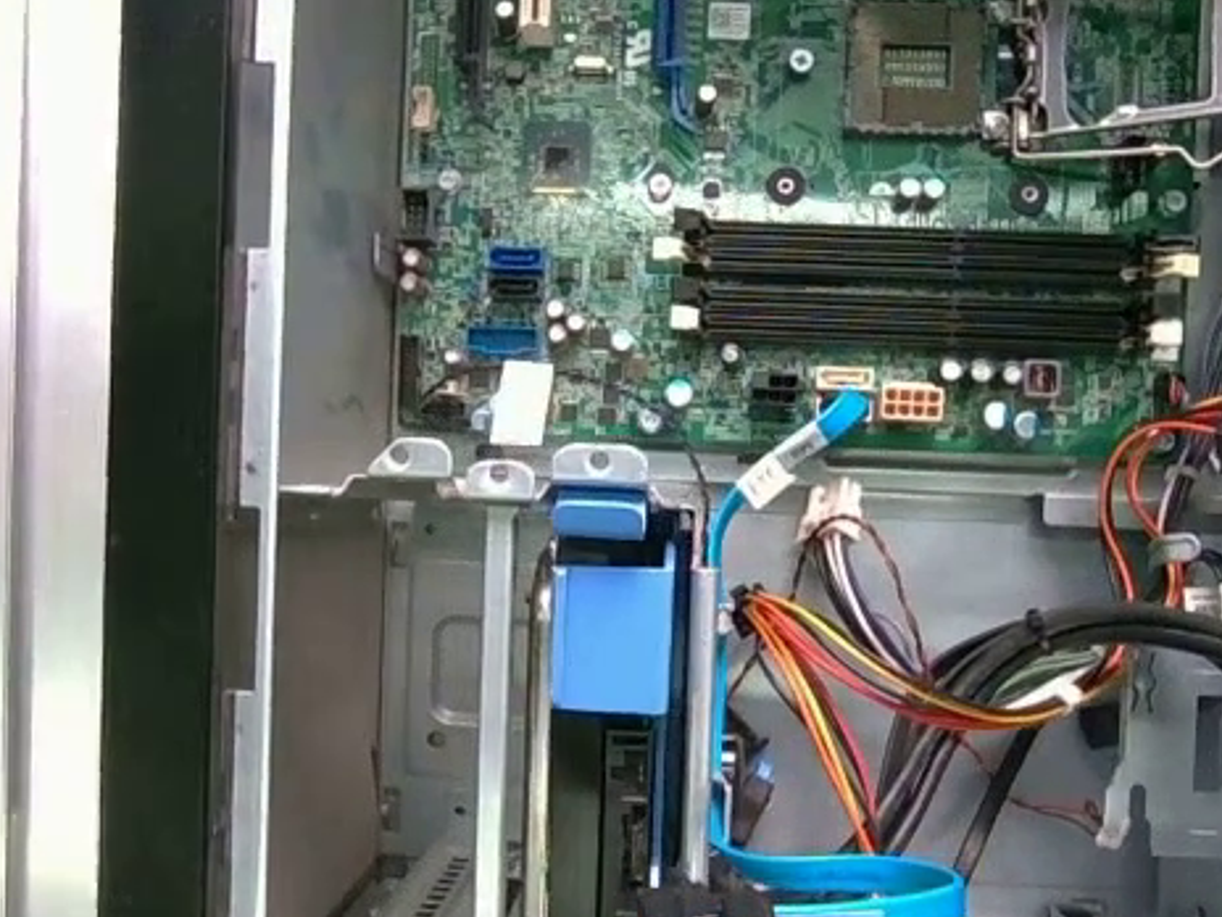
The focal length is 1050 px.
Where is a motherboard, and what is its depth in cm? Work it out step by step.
Pixel: (733, 175)
Endpoints: (405, 152), (1194, 175)
Apparent span = sqrt((1194 - 405)^2 + (175 - 152)^2) = 789 px
True span ≈ 24.3 cm
Depth = focal length * true span / apparent span = 1050 * 24.3 / 789 = 32.3 cm
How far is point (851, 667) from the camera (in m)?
0.264
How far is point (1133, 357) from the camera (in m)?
0.318
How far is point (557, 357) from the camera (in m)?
0.325
